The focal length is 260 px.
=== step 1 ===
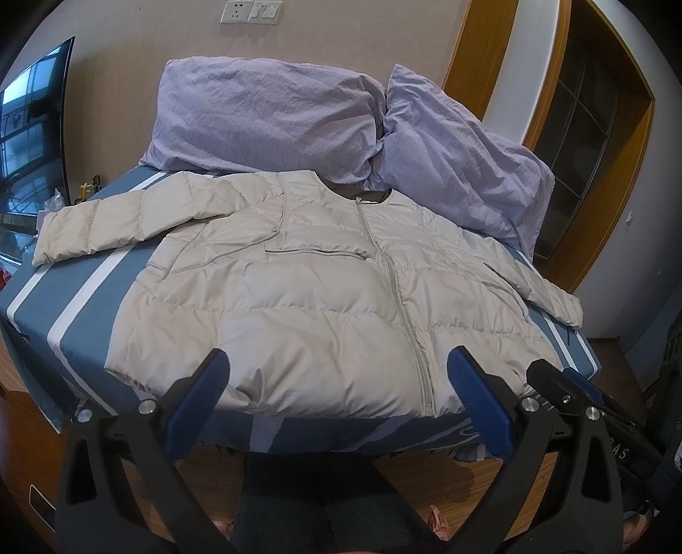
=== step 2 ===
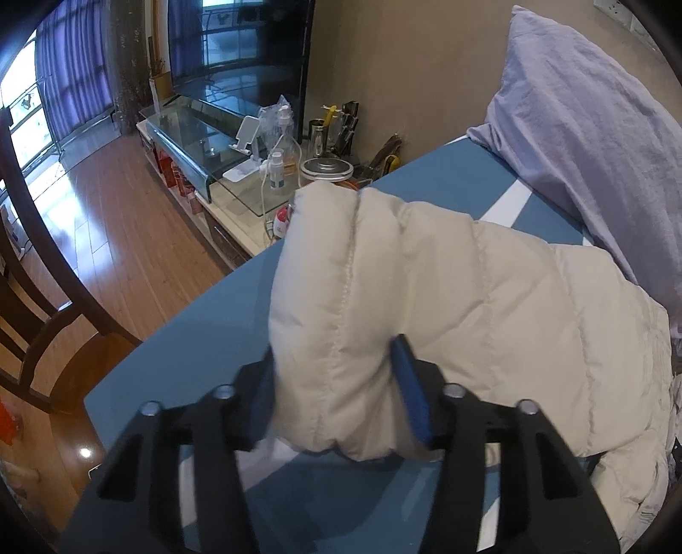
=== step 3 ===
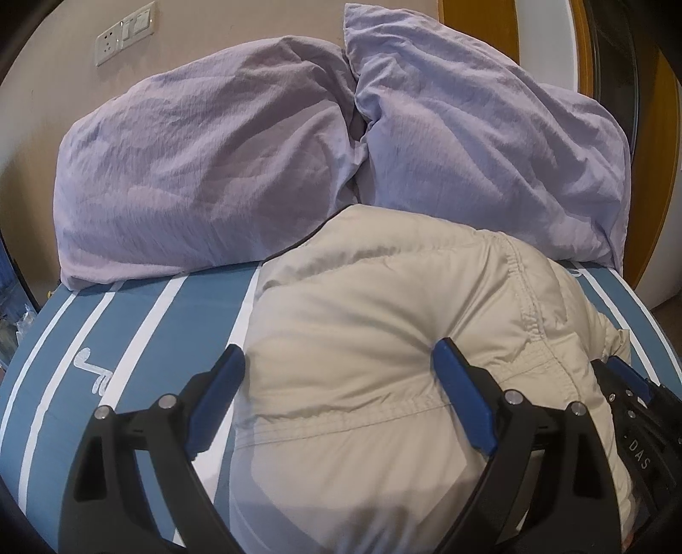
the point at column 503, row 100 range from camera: 0.219 m
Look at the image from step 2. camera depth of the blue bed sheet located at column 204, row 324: 0.135 m
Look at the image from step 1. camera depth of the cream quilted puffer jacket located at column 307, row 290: 0.251 m
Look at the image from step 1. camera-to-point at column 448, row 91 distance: 0.578 m
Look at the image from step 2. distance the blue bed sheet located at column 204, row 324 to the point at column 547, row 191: 0.420 m
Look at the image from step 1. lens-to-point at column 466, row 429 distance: 0.250 m
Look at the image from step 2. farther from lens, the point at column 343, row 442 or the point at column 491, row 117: the point at column 491, row 117
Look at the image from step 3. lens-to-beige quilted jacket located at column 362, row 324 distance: 0.108 m
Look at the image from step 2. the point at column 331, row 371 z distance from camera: 0.093 m
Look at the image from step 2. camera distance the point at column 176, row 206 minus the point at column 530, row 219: 0.995 m
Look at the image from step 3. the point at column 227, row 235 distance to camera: 0.301 m
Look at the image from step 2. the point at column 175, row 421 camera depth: 0.059 m
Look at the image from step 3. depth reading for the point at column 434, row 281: 0.119 m
